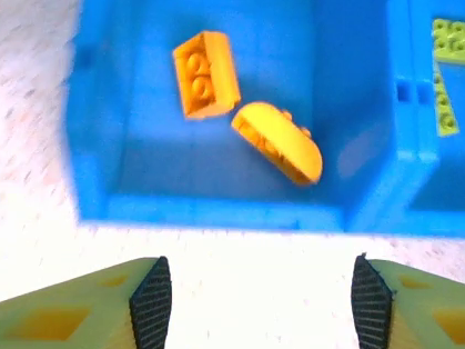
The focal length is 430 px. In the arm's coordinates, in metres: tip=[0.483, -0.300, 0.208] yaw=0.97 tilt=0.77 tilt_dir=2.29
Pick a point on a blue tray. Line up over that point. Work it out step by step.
Blue tray: at (235, 211)
Spot straight below the gripper: (192, 253)
Gap right in the image ≈ 0.017 m
Gap up in the image ≈ 0.023 m
Image right, in the arm's axes = (cos(yaw), sin(yaw)) = (cos(0.97), sin(0.97)) = (0.565, 0.825)
Image up, in the arm's axes = (-sin(yaw), cos(yaw)) = (-0.825, 0.565)
Move = gap right × image right + gap up × image up = 0.017 × (0.565, 0.825) + 0.023 × (-0.825, 0.565) = (-0.009, 0.027) m
Target = tip + move = (0.483, -0.300) + (-0.009, 0.027) = (0.474, -0.273) m
Length of the move = √((-0.009)² + 0.027²) = 0.028 m
Lined up before moving (within 0.02 m)? 0.028 ≥ 0.02, so no
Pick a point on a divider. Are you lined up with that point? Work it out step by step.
Divider: at (405, 22)
Spot straight below the gripper: (192, 253)
Gap right in the image ≈ 0.089 m
Gap up in the image ≈ 0.111 m
Image right, in the arm's axes = (cos(yaw), sin(yaw)) = (cos(0.97), sin(0.97)) = (0.565, 0.825)
Image up, in the arm's axes = (-sin(yaw), cos(yaw)) = (-0.825, 0.565)
Move = gap right × image right + gap up × image up = 0.089 × (0.565, 0.825) + 0.111 × (-0.825, 0.565) = (-0.041, 0.136) m
Target = tip + move = (0.483, -0.300) + (-0.041, 0.136) = (0.442, -0.164) m
Length of the move = √((-0.041)² + 0.136²) = 0.142 m
Lined up (within 0.02 m)? 0.142 ≥ 0.02, so no
